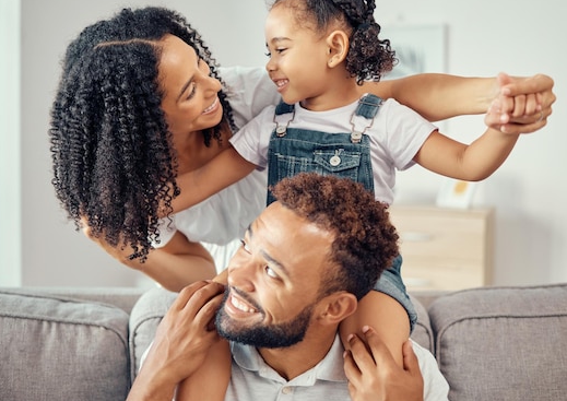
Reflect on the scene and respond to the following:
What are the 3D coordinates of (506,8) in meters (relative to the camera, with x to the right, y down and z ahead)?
(1.20, -1.03, 4.23)

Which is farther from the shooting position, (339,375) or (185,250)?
(185,250)

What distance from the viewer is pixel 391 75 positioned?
448 centimetres

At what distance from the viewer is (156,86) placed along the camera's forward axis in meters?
1.59

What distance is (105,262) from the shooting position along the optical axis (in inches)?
172

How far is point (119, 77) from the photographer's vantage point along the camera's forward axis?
157 cm

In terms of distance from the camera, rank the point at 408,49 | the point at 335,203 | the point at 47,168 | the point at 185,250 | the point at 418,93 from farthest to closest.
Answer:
1. the point at 408,49
2. the point at 47,168
3. the point at 185,250
4. the point at 418,93
5. the point at 335,203

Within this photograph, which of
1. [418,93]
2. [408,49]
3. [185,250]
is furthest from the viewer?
[408,49]

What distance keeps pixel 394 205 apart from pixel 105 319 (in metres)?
2.49

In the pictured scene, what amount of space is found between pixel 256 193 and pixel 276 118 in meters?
0.36

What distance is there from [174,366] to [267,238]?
0.33 metres

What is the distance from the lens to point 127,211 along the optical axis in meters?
1.66

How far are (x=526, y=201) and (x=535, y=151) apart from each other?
276mm

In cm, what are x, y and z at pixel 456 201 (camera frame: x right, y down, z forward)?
(91, 1, 414)

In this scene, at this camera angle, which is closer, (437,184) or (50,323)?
(50,323)

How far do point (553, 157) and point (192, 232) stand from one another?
8.79ft

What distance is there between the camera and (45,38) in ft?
12.0

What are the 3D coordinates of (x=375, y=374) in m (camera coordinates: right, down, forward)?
(0.17, 0.32, 1.47)

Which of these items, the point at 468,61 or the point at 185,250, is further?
the point at 468,61

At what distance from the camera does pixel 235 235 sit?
2.21m

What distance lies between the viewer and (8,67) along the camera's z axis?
3524 millimetres

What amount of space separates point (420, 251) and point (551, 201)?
812 millimetres

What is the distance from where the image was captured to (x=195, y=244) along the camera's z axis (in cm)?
228
